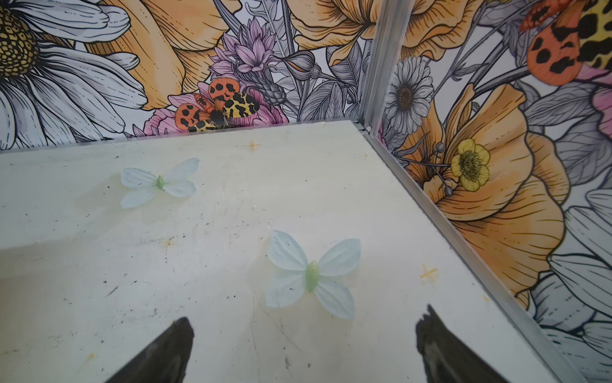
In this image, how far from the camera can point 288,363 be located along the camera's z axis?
17.9 centimetres

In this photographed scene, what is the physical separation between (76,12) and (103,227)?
0.27 m

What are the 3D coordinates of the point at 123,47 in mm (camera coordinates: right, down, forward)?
(-262, -193, 333)

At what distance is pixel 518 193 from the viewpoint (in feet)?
0.83

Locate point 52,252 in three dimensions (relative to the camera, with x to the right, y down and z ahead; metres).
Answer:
(-0.264, 0.059, 0.237)

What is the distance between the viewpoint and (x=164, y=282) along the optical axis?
8.63 inches

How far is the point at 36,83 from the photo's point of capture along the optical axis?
340 millimetres

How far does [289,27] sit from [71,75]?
0.33 m

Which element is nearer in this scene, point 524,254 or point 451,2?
point 524,254

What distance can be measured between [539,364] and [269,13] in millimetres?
485

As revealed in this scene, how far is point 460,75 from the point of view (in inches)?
11.78

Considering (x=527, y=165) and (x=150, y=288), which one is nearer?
(x=150, y=288)

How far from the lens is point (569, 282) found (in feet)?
0.72

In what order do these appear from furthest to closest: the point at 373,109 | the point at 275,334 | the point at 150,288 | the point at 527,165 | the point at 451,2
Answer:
the point at 373,109
the point at 451,2
the point at 527,165
the point at 150,288
the point at 275,334

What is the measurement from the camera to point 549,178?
0.736ft

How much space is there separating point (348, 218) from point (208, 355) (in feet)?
0.62

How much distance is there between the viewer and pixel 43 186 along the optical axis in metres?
0.30

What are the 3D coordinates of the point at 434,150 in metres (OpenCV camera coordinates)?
(0.199, -0.059, 0.354)

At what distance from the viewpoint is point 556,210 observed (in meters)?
0.22

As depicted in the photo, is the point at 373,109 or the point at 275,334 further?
the point at 373,109

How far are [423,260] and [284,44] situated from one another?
36.0 centimetres

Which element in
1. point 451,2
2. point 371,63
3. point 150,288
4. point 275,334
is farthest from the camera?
point 371,63

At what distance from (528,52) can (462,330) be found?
25.7 cm
